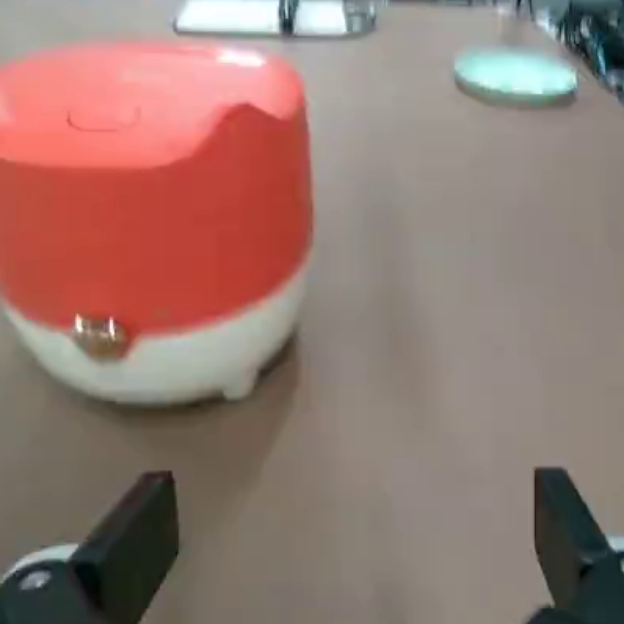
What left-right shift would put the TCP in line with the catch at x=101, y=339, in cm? 13.6cm to the left.
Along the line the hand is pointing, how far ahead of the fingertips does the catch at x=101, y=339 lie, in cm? 14.1cm.
